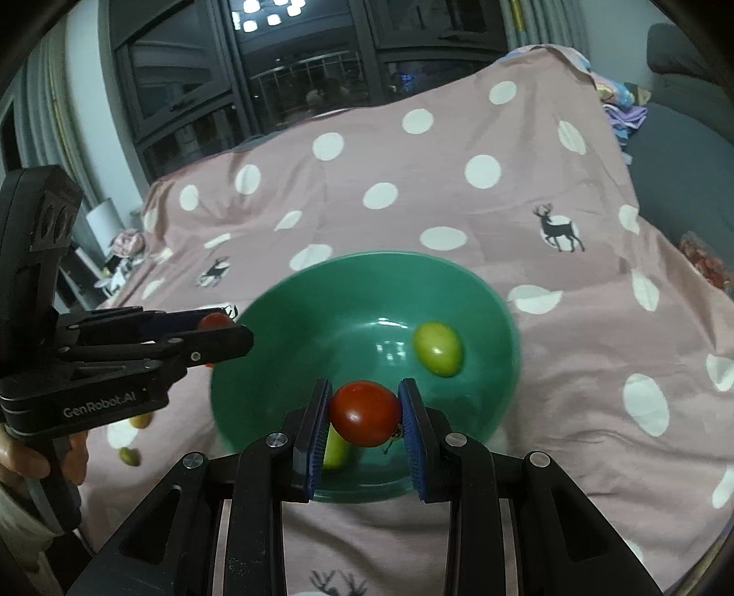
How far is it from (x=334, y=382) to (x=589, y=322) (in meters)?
0.278

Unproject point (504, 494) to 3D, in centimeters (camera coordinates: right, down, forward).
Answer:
(4.0, 5.1, 6.1)

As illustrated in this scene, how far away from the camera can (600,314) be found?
241mm

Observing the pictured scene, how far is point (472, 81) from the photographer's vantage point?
0.423m

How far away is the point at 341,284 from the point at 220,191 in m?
0.532

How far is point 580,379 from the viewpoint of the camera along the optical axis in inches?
7.65

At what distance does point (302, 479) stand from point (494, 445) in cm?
16.3

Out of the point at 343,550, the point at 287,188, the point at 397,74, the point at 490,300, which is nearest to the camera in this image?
the point at 343,550

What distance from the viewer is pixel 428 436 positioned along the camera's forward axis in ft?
0.260

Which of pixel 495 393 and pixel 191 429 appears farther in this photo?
pixel 191 429

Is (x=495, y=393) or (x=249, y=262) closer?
(x=495, y=393)

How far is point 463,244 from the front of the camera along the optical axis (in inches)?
14.72

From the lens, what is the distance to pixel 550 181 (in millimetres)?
367

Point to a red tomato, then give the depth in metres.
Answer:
[365,413], 0.103 metres

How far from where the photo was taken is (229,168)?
0.557m

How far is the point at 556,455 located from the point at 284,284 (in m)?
0.265

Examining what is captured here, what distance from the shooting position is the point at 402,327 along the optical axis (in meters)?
0.268

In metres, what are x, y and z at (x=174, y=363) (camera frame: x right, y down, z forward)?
(-0.083, 0.022, 0.102)
